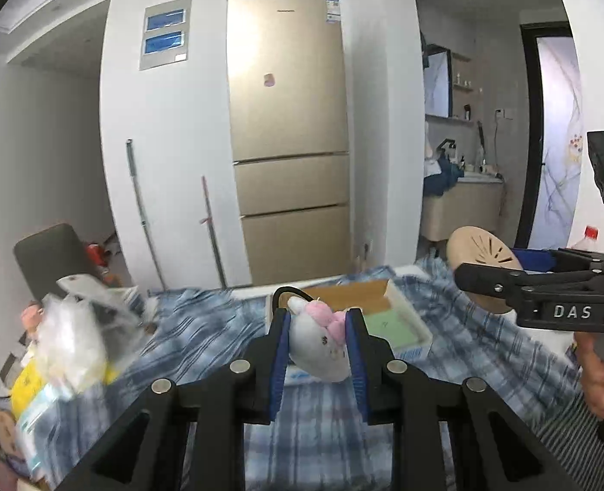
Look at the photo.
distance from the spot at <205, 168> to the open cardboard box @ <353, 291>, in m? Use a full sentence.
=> Taking depth into account, the spot at <205, 168> and the open cardboard box @ <353, 291> are 1.37 m apart.
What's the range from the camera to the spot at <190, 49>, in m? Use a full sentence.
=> The distance between the camera and the spot at <190, 49> comes out to 1.21 m.
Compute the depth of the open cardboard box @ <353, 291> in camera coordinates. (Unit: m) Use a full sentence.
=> Seen from the camera, the open cardboard box @ <353, 291> lies at a depth of 0.51 m.
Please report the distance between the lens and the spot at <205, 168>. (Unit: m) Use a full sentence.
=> The estimated depth of the spot at <205, 168> from the camera is 1.54 m.
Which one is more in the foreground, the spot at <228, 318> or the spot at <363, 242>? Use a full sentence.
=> Between the spot at <228, 318> and the spot at <363, 242>, the one that comes first in depth is the spot at <228, 318>.
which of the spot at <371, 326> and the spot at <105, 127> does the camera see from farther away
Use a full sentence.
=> Ranking the spot at <371, 326> and the spot at <105, 127> by depth, the farther comes out as the spot at <105, 127>.
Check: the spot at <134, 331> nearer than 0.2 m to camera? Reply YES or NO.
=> NO
